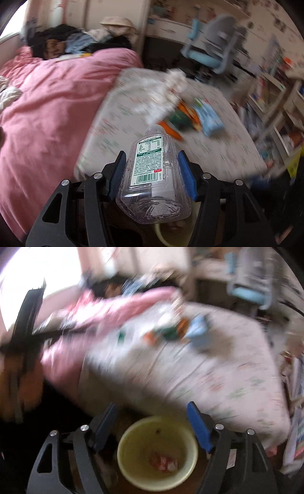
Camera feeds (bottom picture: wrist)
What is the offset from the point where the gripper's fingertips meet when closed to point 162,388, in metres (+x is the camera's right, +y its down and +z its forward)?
(0.015, -0.017, 0.041)

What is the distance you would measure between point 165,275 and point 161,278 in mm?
77

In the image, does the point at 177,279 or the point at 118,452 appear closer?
the point at 118,452

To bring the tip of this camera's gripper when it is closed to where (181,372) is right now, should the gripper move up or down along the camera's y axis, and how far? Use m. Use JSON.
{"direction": "up", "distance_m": 0.040}

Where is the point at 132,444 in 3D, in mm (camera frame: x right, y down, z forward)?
(-62, 230, 334)

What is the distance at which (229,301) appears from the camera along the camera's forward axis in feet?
3.387

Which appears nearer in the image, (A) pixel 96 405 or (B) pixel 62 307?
(A) pixel 96 405

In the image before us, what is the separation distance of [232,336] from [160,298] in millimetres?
436

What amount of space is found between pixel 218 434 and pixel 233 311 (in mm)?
1520

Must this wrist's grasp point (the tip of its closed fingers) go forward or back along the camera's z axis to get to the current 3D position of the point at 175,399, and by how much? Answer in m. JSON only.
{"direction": "forward", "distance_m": 0.027}

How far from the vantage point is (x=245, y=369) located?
0.165m

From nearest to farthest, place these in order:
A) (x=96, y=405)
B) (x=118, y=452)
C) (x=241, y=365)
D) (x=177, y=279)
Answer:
1. (x=241, y=365)
2. (x=118, y=452)
3. (x=96, y=405)
4. (x=177, y=279)

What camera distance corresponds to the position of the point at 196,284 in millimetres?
815

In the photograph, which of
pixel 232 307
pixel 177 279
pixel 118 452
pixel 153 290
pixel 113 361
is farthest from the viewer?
pixel 232 307

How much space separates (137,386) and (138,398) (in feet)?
0.093

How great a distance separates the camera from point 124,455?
0.944 feet

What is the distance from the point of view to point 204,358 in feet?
0.665

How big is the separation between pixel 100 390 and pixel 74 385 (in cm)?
9.3

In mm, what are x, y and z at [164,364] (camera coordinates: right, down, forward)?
(21, -18, 206)

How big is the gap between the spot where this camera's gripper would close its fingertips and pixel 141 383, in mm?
62

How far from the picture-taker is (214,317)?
0.334m

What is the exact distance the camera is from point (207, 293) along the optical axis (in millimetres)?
1150

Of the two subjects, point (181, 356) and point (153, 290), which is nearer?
point (181, 356)

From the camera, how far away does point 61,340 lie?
336mm

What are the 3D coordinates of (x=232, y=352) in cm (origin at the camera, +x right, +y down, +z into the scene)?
(17.0, -4.7, 20.2)

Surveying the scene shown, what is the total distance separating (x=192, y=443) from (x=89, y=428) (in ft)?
0.891

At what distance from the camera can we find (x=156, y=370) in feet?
0.648
